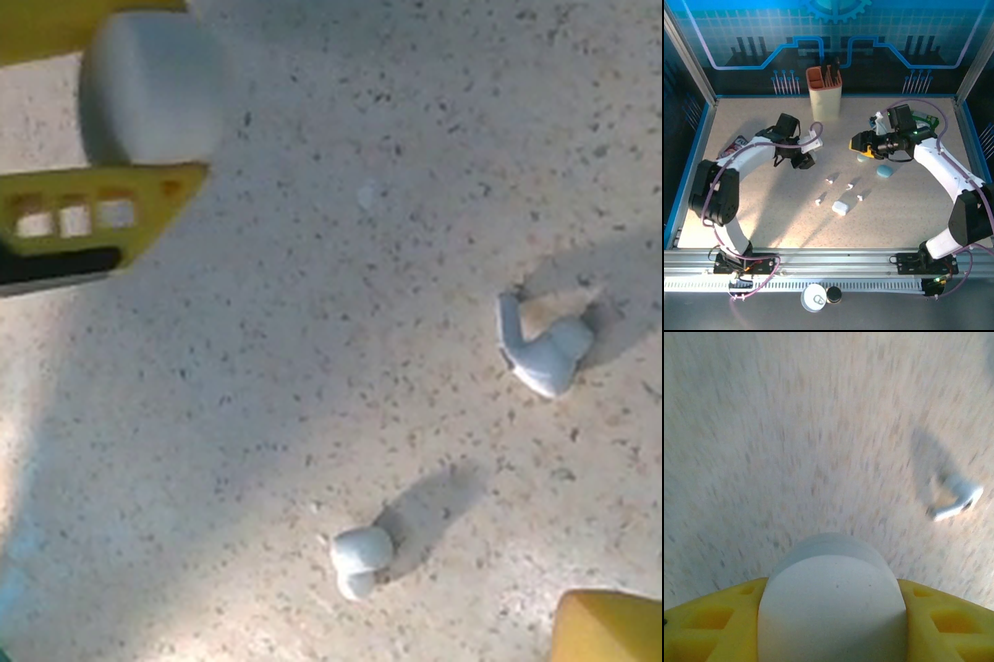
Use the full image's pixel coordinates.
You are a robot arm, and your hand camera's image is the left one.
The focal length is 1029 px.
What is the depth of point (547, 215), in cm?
28.7
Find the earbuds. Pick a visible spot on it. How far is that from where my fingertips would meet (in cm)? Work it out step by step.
Where the fingertips would meet: pixel (236, 644), depth ≈ 9.3 cm
Earbuds: pixel (545, 338), depth ≈ 27.5 cm
Forward = object depth - fingertip depth = 27.5 - 9.3 = 18.2 cm
Right of the fingertips ≈ 8.6 cm
Down from the fingertips ≈ -1.5 cm
Total distance = sqrt(forward^2 + right^2 + down^2) = sqrt(18.2^2 + 8.6^2 + (-1.5)^2) = 20.2 cm
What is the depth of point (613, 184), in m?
0.272
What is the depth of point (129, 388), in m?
0.439
